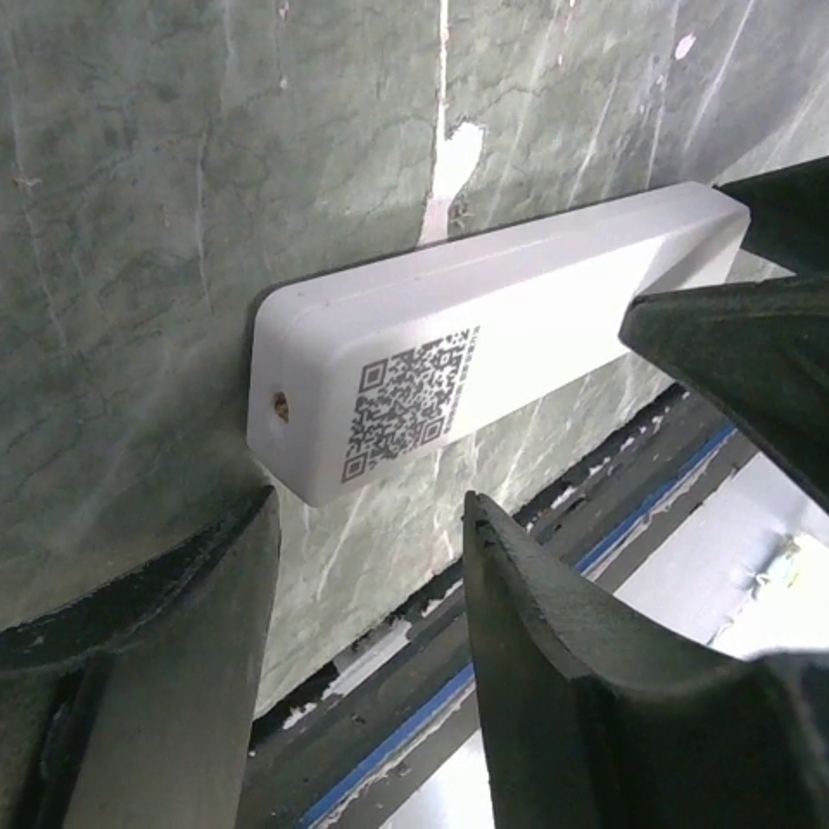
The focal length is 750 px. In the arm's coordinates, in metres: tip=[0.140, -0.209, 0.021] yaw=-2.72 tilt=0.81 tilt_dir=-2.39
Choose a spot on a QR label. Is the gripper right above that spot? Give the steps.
QR label: pixel (413, 380)
Going straight down, the gripper lands at: (317, 469)
Gap right in the picture ≈ 0.005 m
Gap up in the picture ≈ 0.032 m
Picture right, in the arm's axes = (cos(yaw), sin(yaw)) = (cos(-2.72), sin(-2.72)) = (-0.912, -0.409)
Picture up, in the arm's axes = (-sin(yaw), cos(yaw)) = (0.409, -0.912)
Move = gap right × picture right + gap up × picture up = 0.005 × (-0.912, -0.409) + 0.032 × (0.409, -0.912) = (0.009, -0.031) m
New position = tip + move = (0.140, -0.209) + (0.009, -0.031) = (0.149, -0.240) m
Distance to move = √(0.009² + (-0.031)²) = 0.032 m
Lined up (within 0.02 m)? 0.032 ≥ 0.02, so no
